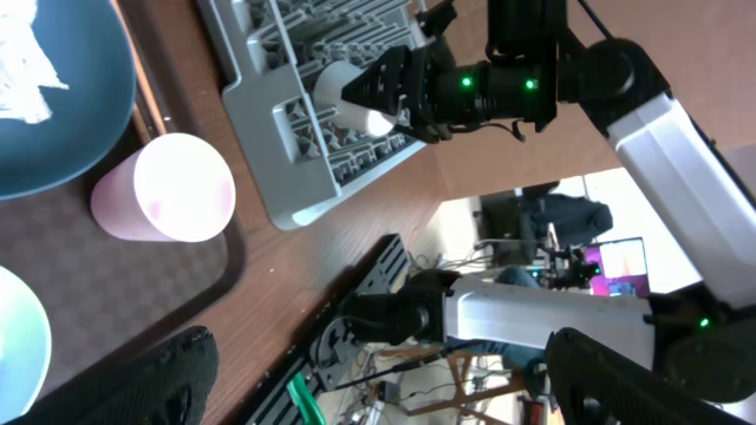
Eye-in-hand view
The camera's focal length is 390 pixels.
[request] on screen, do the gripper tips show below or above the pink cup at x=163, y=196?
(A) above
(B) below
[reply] (B) below
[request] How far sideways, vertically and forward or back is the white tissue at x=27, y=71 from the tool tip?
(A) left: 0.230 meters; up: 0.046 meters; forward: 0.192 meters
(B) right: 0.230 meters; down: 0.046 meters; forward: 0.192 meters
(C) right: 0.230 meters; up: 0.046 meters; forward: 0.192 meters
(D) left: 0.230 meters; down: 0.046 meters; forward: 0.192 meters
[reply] (A) left: 0.230 meters; up: 0.046 meters; forward: 0.192 meters
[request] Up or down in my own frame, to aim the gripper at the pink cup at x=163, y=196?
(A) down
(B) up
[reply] (A) down
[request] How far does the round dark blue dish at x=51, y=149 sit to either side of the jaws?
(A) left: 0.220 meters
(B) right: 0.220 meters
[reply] (A) left: 0.220 meters
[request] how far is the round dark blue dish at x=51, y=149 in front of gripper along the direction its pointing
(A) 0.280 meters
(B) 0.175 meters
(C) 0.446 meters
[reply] (B) 0.175 meters
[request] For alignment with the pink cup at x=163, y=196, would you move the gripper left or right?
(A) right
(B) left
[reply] (B) left
